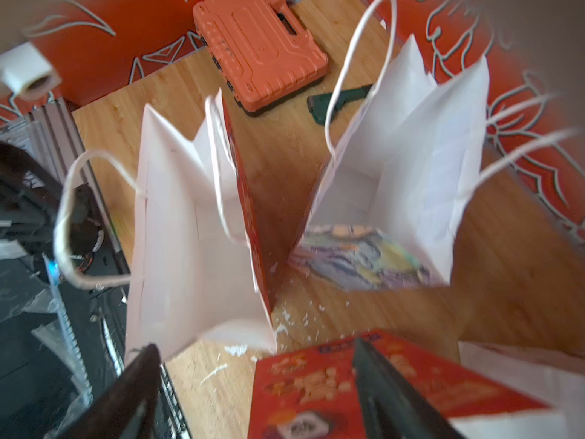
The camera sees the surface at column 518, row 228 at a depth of 527 mm.
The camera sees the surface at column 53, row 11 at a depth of 380 mm.
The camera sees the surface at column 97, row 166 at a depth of 461 mm.
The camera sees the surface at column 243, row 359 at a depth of 414 mm.
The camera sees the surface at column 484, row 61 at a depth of 258 mm.
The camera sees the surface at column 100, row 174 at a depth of 458 mm.
